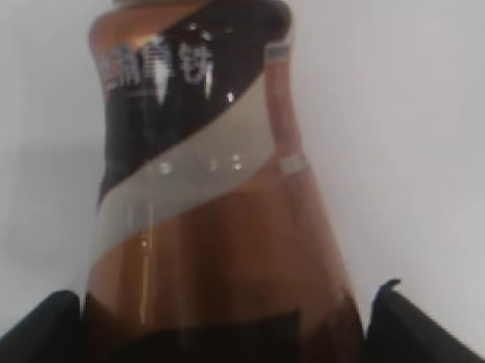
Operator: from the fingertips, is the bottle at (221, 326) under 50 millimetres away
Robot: yes
